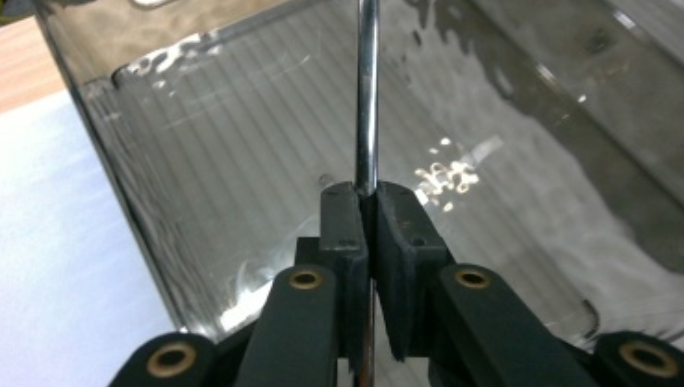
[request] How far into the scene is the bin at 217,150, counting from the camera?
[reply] 0.215 m
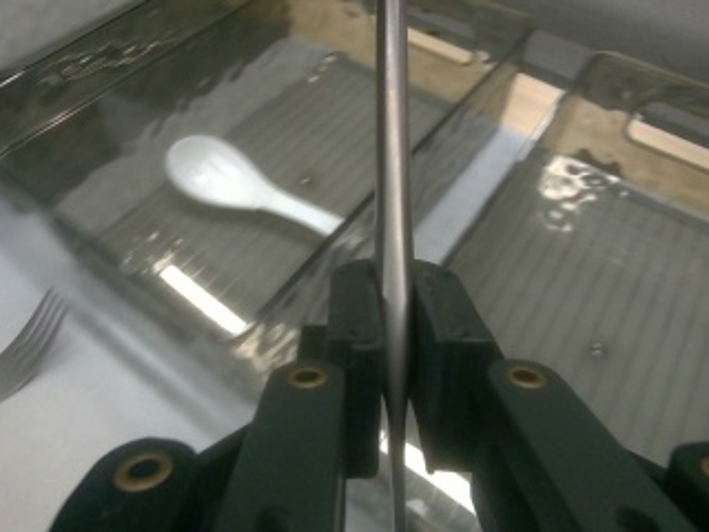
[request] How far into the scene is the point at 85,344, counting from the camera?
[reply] 0.244 m
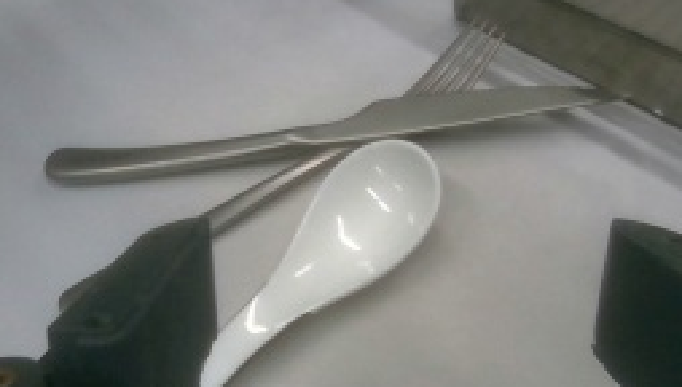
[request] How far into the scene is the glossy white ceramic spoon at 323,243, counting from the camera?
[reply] 0.199 m
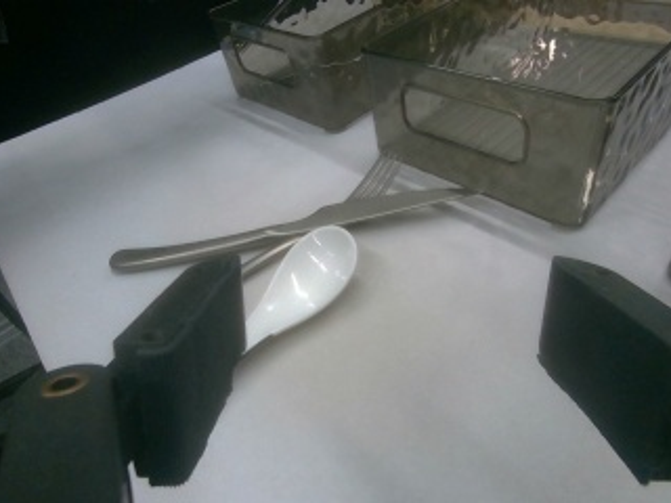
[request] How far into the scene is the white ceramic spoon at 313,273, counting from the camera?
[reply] 0.242 m
